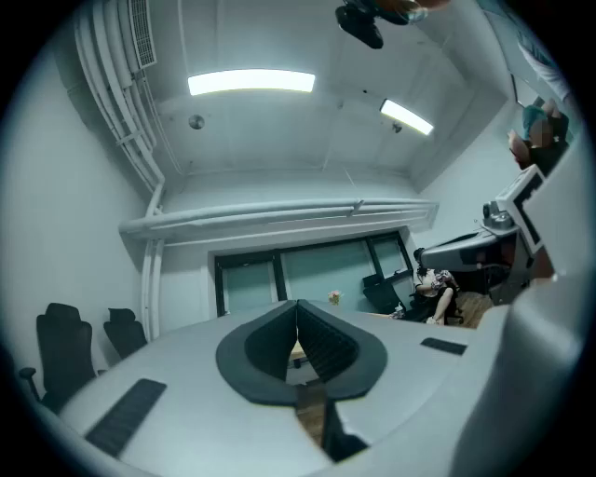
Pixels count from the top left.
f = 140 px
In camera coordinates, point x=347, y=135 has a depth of 2.05 meters.
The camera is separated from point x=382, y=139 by 2.16 meters.
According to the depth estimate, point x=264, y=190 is 1.99 meters from the camera.
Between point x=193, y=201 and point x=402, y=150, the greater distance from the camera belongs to point x=402, y=150.
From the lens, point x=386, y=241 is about 2.62 meters away.
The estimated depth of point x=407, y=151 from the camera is 2.46 meters.
